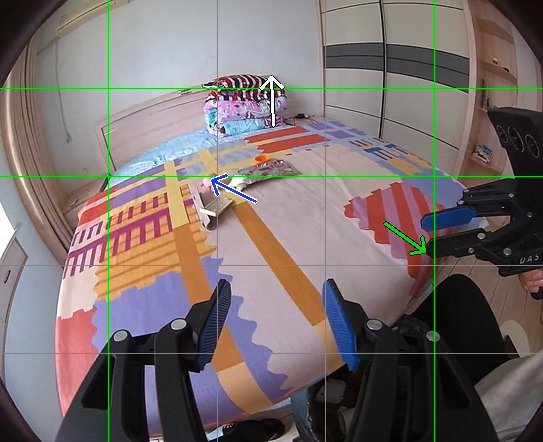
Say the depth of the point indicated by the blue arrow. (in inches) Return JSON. {"result_in": 12.3}
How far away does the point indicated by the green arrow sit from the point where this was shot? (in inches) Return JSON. {"result_in": 8.3}
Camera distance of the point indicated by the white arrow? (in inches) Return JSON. {"result_in": 66.7}
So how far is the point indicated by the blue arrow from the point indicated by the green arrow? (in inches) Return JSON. {"result_in": 12.6}
